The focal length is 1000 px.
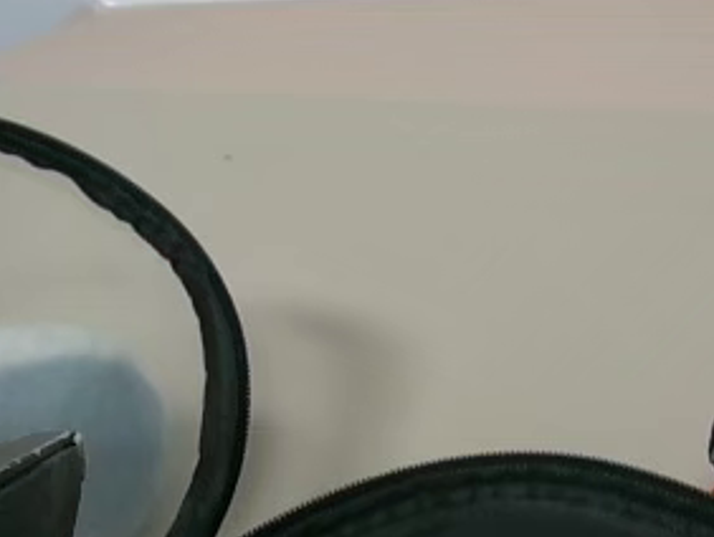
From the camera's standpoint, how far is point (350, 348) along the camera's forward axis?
1.034ft

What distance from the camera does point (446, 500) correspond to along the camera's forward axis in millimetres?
226

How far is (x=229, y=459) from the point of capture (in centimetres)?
21.8

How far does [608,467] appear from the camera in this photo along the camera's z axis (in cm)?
22.6
